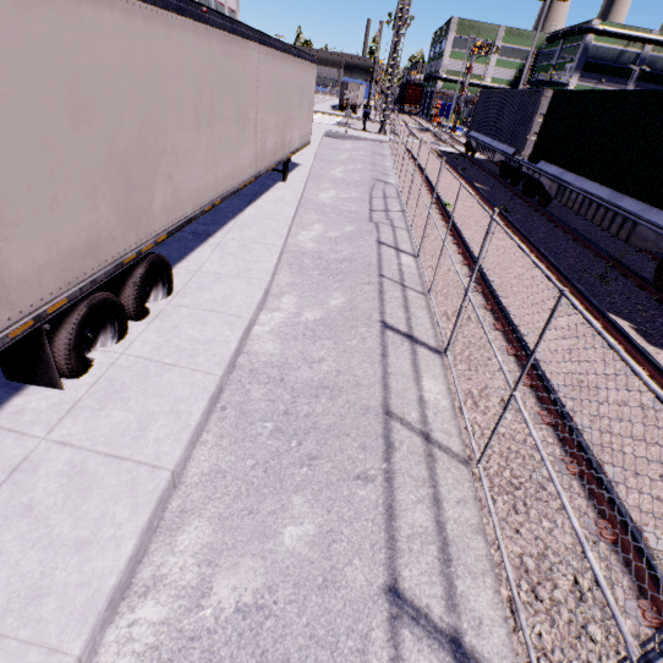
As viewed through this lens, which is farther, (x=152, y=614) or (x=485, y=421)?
(x=485, y=421)

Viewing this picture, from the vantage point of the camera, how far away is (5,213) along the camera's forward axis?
10.4 ft

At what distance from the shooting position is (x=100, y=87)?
395 centimetres

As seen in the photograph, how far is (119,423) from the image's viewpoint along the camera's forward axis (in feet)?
12.8

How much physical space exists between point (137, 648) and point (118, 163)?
4461 millimetres

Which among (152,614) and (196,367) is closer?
(152,614)

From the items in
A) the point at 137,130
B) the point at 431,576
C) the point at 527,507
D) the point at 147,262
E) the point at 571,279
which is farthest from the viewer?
the point at 571,279

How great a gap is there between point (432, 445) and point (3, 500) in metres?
3.88

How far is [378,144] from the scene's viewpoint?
2801 centimetres

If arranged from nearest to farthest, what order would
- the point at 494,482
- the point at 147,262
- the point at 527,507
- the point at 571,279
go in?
1. the point at 527,507
2. the point at 494,482
3. the point at 147,262
4. the point at 571,279

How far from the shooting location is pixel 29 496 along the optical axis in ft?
10.5

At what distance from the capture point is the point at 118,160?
4385 mm

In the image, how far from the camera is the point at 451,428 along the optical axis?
15.1 feet

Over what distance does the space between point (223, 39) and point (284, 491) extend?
6.89 meters

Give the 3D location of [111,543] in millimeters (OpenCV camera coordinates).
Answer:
(-1621, 1575, 2949)

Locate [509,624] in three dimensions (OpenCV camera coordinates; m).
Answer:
(1.34, 2.19, 2.85)

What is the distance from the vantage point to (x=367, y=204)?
14.4 meters

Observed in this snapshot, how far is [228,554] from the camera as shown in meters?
3.21

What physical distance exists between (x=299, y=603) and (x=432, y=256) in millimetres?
7976

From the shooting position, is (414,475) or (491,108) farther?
(491,108)

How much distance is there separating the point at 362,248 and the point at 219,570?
7.83 meters

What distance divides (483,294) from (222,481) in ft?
19.5

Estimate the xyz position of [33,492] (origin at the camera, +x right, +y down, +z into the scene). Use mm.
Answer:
(-2380, 1292, 3219)
